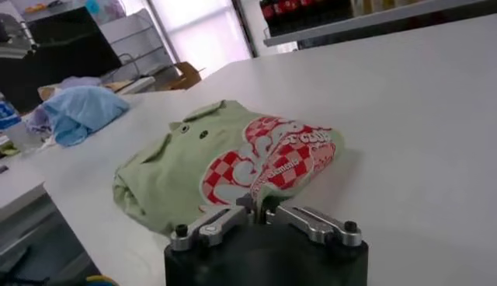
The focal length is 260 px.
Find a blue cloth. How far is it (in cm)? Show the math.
Position in the image: (83, 107)
Edge pixels: (52, 129), (108, 90)
Apparent size = √((108 - 52)² + (129 - 90)²) = 68 px
Actual size ≈ 19.0 cm
Distance from the camera = focal length · actual size / apparent size = 260 · 19.0 / 68 = 72.6 cm
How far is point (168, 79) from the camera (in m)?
3.03
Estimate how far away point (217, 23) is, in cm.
233.3
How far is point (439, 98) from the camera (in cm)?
29.0
